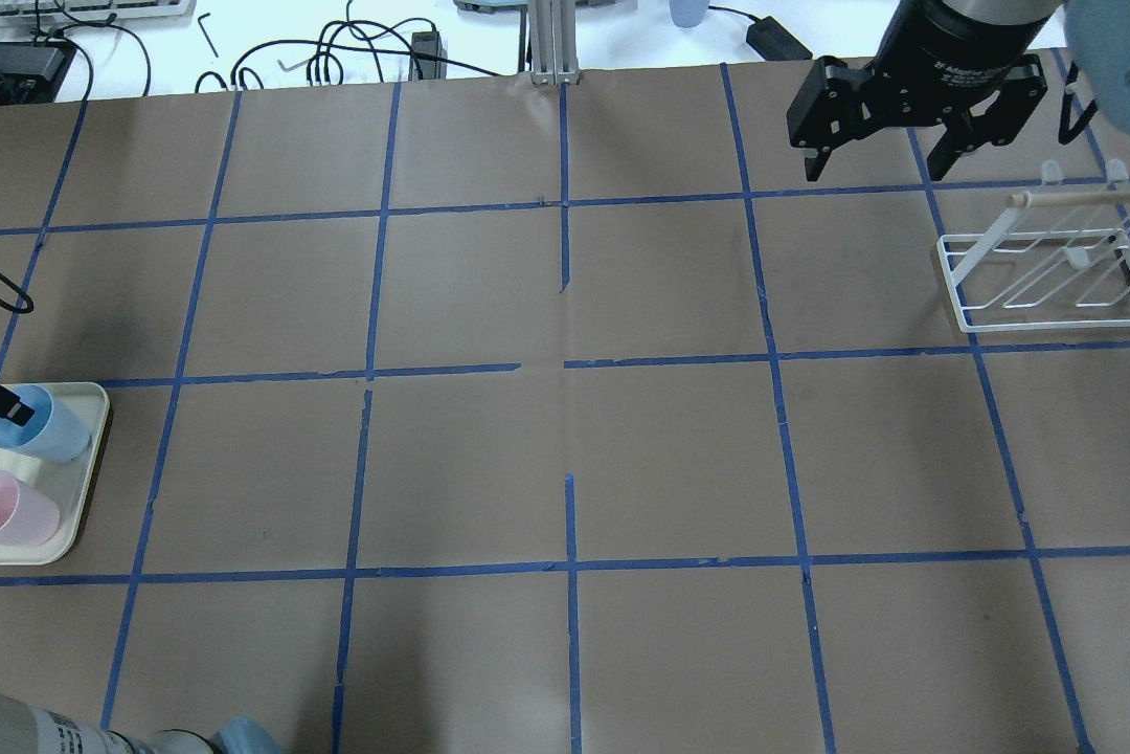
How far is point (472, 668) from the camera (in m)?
0.75
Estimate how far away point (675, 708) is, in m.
0.72
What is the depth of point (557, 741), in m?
0.71
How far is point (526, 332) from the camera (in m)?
0.90
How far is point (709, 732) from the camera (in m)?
0.71
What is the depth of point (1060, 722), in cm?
70.0
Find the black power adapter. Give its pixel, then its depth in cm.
(767, 37), 116.4 cm
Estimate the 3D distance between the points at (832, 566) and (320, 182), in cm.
82.0
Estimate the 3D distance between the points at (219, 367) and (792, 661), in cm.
74.0
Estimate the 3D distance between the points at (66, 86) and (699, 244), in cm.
109.2
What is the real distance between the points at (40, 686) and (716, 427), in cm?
77.7
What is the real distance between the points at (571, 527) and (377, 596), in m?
0.22
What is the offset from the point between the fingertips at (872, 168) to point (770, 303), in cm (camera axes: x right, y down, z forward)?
2.7, 6.8, 34.8
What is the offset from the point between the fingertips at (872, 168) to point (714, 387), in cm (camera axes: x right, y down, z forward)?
-5.1, 17.2, 30.8
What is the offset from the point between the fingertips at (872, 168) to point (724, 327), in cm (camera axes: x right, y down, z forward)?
-3.1, 9.8, 34.2
